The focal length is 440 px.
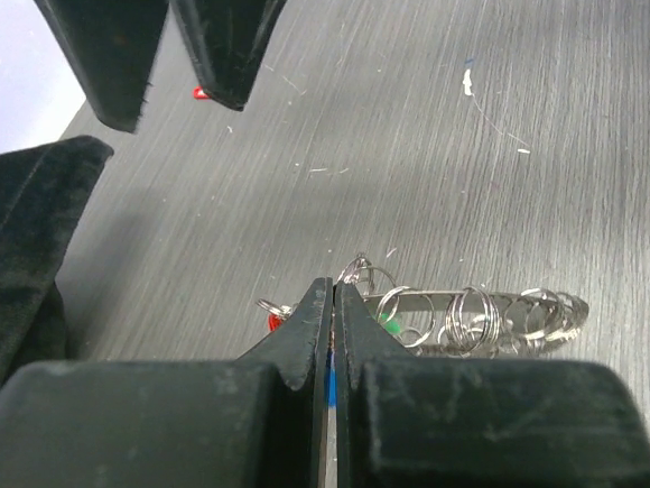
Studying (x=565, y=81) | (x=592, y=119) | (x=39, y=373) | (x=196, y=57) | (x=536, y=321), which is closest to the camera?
(x=39, y=373)

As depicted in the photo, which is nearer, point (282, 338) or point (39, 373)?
point (39, 373)

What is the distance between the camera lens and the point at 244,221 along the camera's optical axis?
0.402m

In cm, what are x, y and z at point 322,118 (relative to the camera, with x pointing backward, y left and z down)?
(-42.6, 0.3, -12.2)

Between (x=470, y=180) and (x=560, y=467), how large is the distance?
32.0 cm

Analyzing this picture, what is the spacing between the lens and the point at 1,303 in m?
0.311

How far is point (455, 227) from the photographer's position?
31.5cm

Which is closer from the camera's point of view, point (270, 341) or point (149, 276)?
point (270, 341)

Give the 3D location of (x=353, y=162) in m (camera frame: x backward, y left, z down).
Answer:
(-0.383, -0.025, -0.071)

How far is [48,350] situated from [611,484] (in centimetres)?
42.1

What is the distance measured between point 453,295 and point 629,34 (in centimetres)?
25.4

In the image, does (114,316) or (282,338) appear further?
(114,316)

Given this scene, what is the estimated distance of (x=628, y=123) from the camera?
29.9 centimetres

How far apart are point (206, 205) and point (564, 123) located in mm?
319

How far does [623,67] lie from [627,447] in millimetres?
385

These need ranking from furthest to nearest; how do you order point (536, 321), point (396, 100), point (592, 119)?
1. point (396, 100)
2. point (592, 119)
3. point (536, 321)

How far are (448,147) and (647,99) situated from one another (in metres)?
0.141

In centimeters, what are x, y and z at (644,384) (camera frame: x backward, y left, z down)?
(-22.7, -17.0, 7.5)

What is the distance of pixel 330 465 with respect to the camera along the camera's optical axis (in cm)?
9.6

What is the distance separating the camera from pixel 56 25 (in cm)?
14.2

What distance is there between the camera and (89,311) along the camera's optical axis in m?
0.428

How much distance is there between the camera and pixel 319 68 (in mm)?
464

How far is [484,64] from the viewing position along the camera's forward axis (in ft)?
1.236
